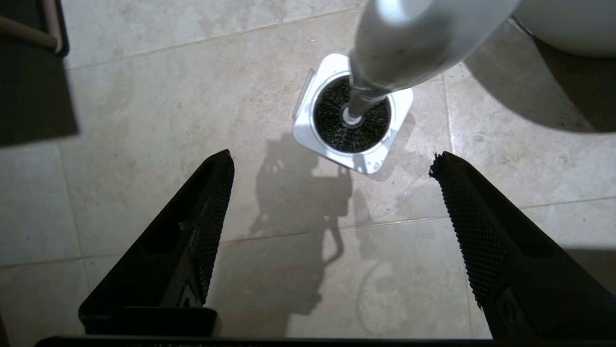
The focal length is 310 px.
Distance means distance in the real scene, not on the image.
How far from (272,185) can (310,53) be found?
198mm

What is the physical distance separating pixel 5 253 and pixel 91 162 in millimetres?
247

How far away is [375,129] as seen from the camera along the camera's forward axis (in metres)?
0.32

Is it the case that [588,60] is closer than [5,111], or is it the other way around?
[588,60]

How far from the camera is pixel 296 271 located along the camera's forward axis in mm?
476

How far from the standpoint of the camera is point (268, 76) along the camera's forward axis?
454mm

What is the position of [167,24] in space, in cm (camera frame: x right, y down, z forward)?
(-21.3, -22.6, 46.6)

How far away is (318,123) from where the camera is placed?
32.3cm

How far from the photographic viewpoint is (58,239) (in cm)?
52.7

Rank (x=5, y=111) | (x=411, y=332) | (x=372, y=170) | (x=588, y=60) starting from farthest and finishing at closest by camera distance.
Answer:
(x=5, y=111), (x=411, y=332), (x=588, y=60), (x=372, y=170)

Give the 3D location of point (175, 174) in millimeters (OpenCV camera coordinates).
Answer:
(-209, 0, 486)

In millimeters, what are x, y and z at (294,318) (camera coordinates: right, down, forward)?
(-23, 224, 484)

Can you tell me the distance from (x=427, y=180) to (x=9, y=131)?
679 millimetres

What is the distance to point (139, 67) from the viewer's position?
1.569ft

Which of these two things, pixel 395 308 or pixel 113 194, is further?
pixel 113 194

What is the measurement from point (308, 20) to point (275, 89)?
10.6cm

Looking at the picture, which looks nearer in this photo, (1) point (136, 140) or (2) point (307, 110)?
(2) point (307, 110)

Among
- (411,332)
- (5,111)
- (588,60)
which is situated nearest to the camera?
(588,60)

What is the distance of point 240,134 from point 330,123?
0.623 feet

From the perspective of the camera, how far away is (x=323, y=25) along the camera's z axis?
437 mm

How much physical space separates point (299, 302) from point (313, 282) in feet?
0.13

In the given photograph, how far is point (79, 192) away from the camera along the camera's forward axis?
20.16 inches

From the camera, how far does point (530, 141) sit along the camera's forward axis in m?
0.42
